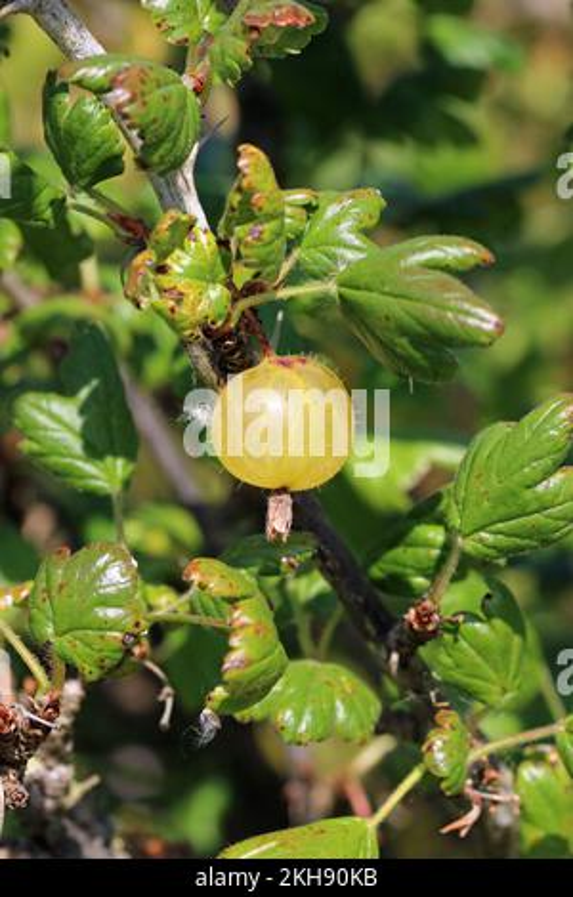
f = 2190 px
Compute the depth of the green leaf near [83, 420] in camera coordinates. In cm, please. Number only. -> 31.8
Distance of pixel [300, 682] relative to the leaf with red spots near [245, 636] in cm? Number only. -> 3.7
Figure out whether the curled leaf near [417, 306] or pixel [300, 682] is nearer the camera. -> curled leaf near [417, 306]
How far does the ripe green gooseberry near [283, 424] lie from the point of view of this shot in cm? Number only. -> 25.9
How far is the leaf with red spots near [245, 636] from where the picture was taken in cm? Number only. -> 25.9
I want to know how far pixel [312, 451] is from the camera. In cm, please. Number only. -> 26.1
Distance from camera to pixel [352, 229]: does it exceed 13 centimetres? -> yes
